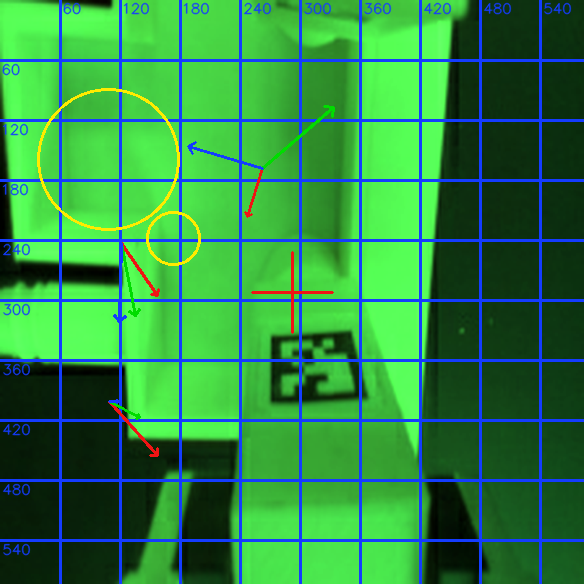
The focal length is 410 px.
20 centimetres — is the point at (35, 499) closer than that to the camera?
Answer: yes
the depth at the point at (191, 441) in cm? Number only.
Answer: 16.1
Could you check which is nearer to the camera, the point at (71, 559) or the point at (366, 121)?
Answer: point at (366, 121)
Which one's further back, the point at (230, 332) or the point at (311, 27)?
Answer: point at (230, 332)
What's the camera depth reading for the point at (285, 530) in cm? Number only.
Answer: 6.3
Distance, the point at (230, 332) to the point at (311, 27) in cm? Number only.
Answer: 7.1
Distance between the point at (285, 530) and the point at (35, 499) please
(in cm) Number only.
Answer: 14.4
